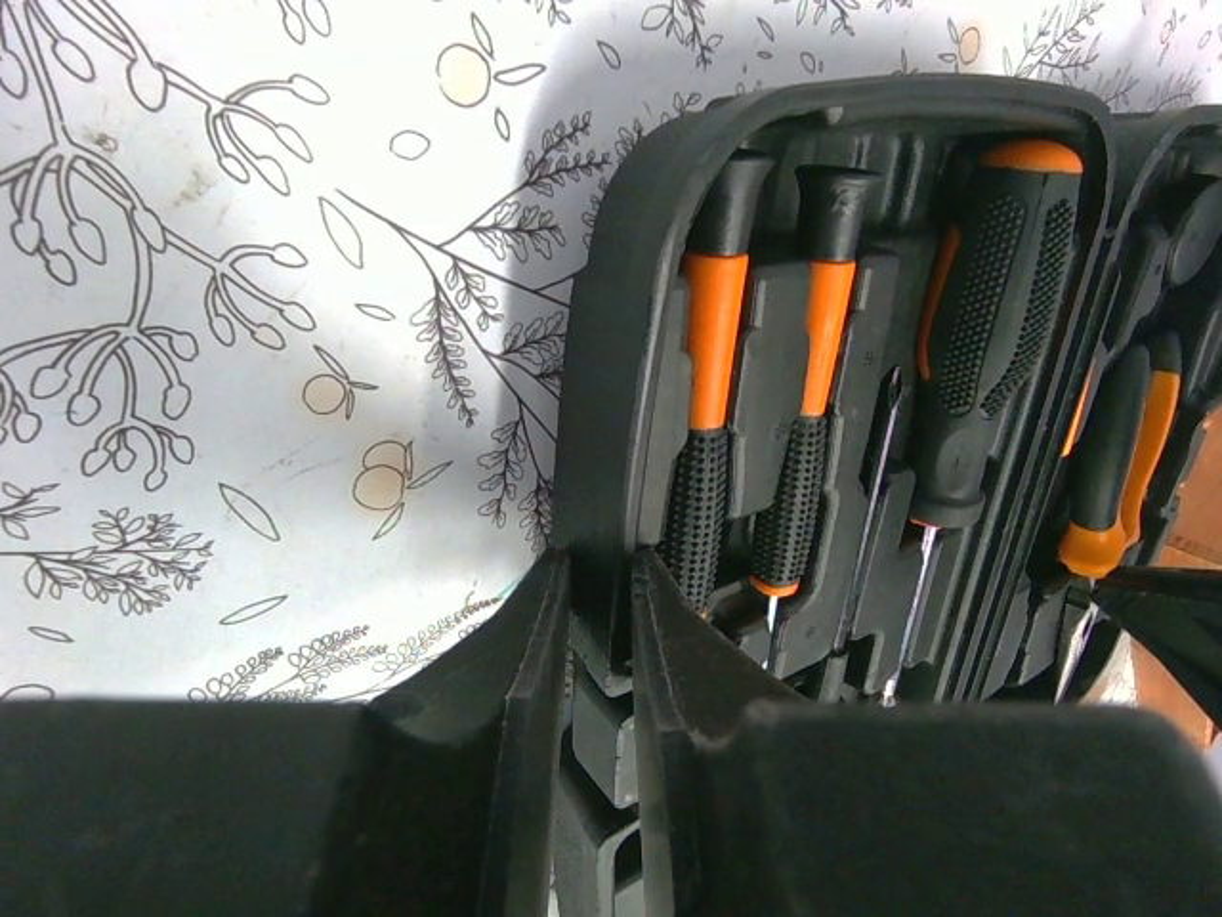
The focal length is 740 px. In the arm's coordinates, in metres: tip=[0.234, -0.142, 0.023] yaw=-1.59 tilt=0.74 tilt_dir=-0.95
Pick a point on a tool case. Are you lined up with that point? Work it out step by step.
Tool case: at (1148, 224)
Where the gripper would land, going straight down: (558, 532)
Gap right in the image ≈ 0.179 m
Gap up in the image ≈ 0.052 m
Image right, in the arm's axes = (cos(yaw), sin(yaw)) = (cos(-1.59), sin(-1.59)) = (-0.019, -1.000)
Image up, in the arm's axes = (-sin(yaw), cos(yaw)) = (1.000, -0.019)
Move = gap right · image right + gap up · image up = 0.179 · (-0.019, -1.000) + 0.052 · (1.000, -0.019) = (0.049, -0.180) m
Target = tip + move = (0.234, -0.142) + (0.049, -0.180) = (0.283, -0.322) m
Distance to move = √(0.049² + (-0.180)²) = 0.187 m
Lined up (within 0.02 m)? 0.187 ≥ 0.02, so no
